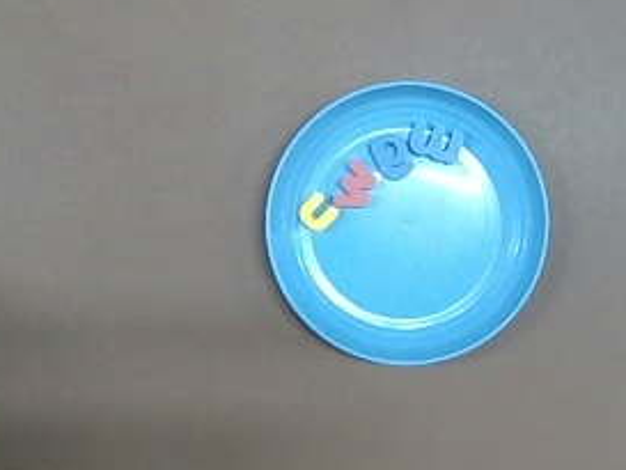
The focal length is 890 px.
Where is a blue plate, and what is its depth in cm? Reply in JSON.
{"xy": [409, 200], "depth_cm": 63.4}
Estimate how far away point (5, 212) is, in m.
0.648
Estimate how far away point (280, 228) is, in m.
0.623
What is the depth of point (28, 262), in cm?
65.0
